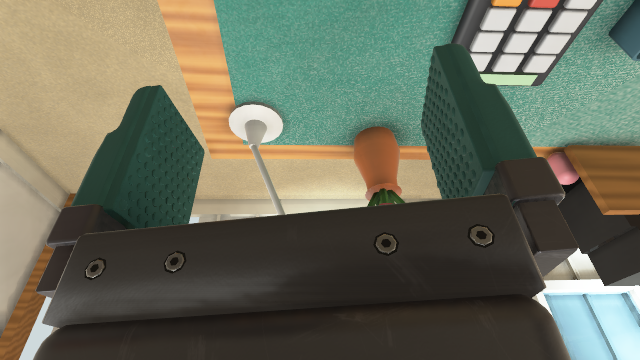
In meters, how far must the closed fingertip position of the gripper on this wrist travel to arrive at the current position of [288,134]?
0.66

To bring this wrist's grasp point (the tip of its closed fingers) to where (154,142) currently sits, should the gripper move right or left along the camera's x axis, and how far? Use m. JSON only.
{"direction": "left", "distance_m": 0.048}

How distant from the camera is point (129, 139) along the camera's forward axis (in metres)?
0.10

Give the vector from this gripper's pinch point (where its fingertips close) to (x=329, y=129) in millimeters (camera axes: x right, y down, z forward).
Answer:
(30, -90, 641)

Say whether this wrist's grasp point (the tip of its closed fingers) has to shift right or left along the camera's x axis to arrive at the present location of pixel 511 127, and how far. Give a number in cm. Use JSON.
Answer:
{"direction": "right", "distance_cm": 5.6}

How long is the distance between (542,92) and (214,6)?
2.223 feet

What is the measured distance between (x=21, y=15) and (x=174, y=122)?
176.8 cm

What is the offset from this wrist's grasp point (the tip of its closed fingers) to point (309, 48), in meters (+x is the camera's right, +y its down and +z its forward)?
(-0.012, -0.211, 0.468)

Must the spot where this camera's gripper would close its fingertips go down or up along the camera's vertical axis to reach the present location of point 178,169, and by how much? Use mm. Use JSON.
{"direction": "down", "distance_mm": 25}

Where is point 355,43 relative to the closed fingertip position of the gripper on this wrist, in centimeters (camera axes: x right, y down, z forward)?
(7.1, -21.8, 46.3)

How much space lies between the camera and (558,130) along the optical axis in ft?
2.63

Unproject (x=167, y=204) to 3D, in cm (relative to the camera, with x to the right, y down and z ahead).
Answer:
(-5.3, 0.8, 11.3)

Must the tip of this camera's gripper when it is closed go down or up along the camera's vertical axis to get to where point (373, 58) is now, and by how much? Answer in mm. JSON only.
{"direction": "up", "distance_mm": 201}

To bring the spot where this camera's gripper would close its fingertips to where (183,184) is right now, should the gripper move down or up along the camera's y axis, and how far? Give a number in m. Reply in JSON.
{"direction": "down", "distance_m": 0.031}

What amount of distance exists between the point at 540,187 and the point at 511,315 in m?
0.03

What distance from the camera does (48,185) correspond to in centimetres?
215.7

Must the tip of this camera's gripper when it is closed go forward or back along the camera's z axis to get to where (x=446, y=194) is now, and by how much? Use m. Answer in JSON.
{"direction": "back", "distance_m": 0.018}

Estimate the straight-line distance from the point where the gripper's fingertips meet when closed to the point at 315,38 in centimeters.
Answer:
50.4

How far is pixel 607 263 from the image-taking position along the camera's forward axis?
113.0cm

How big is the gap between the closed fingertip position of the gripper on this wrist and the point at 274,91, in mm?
572
